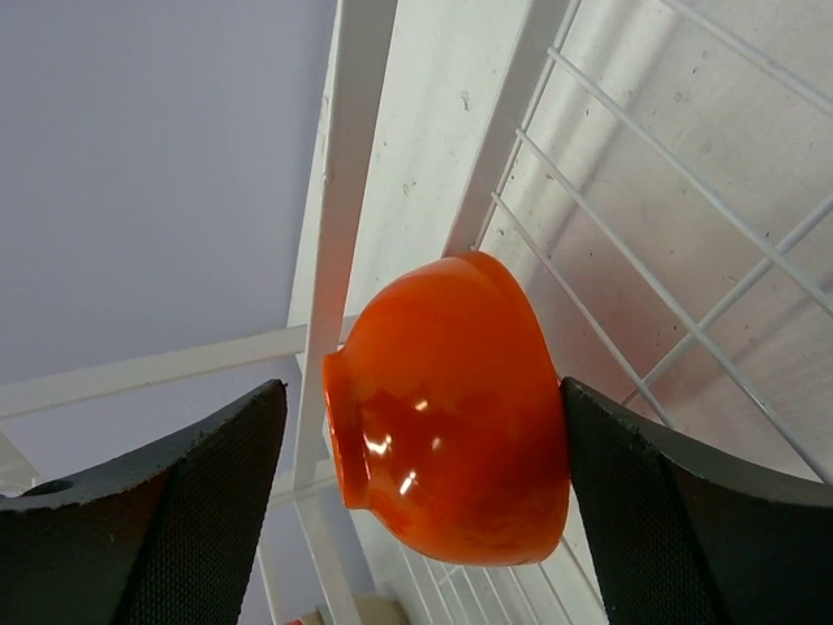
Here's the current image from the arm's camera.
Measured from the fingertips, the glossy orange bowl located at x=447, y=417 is 0.03 meters away.
